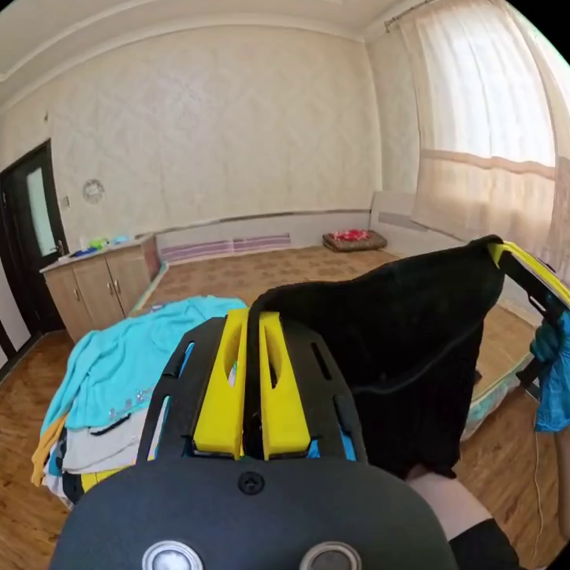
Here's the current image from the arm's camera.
Question: Can you tell how far the spot at (216, 154) is from the camera?
A) 1.9 meters
B) 6.2 meters
C) 3.5 meters
D) 1.1 meters
Answer: A

Question: Who's closer to the camera, the spot at (318, 273) or the spot at (373, 217)?
A) the spot at (318, 273)
B) the spot at (373, 217)
Answer: A

Question: Is the spot at (437, 239) or the spot at (69, 399) the nearer one?
A) the spot at (437, 239)
B) the spot at (69, 399)
Answer: B

Question: Tell me the distance between the camera and the spot at (115, 212).
A) 1.8 meters
B) 1.0 meters
Answer: A

Question: Less than 0.9 meters between the lens and the spot at (126, 240)?
A) Yes
B) No
Answer: B

Question: Checking: how far is the spot at (69, 399) from the spot at (373, 217)?
A) 1.8 meters
B) 3.0 meters
Answer: B

Question: Find the distance between the spot at (126, 240) and the spot at (318, 273).
A) 1.8 meters
B) 1.3 meters
C) 2.5 meters
D) 3.5 meters
Answer: A

